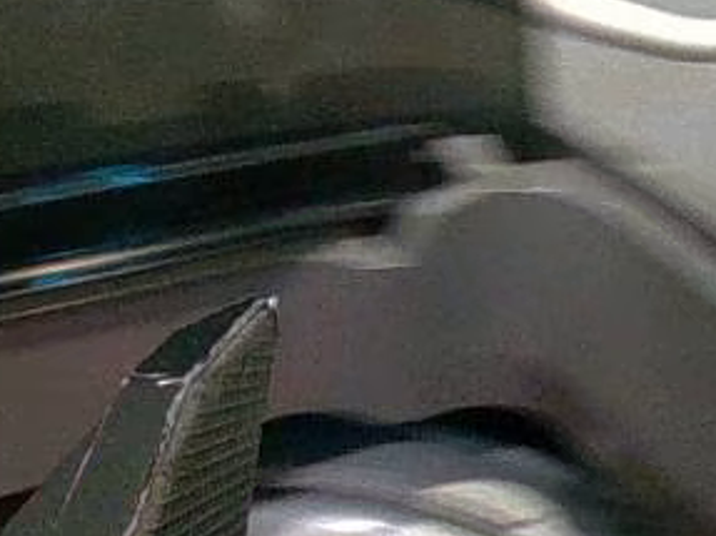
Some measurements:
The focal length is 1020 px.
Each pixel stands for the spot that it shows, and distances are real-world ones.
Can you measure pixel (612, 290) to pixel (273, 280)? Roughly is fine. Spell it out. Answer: Eleven centimetres.
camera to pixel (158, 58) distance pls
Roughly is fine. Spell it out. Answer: Thirty-three centimetres.
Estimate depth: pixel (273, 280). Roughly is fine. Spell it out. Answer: Thirty-three centimetres.
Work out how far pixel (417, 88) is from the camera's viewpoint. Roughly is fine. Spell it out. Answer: Thirty-six centimetres.
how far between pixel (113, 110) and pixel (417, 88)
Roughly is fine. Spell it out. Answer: Ten centimetres.
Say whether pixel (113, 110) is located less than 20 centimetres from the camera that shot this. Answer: No.
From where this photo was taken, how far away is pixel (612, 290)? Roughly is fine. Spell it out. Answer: Thirty-one centimetres.
